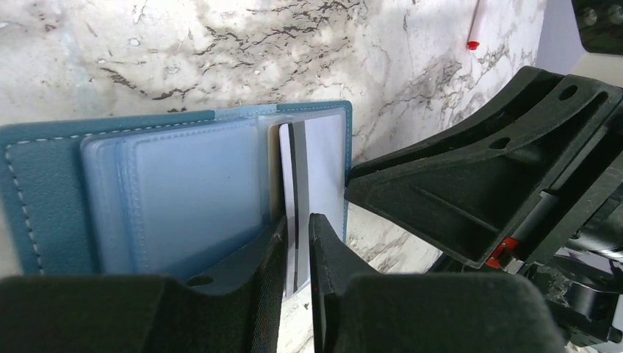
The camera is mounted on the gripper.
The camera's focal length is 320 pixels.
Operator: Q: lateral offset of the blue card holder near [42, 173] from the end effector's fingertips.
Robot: 72 millimetres to the left
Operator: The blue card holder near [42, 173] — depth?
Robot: 92 millimetres
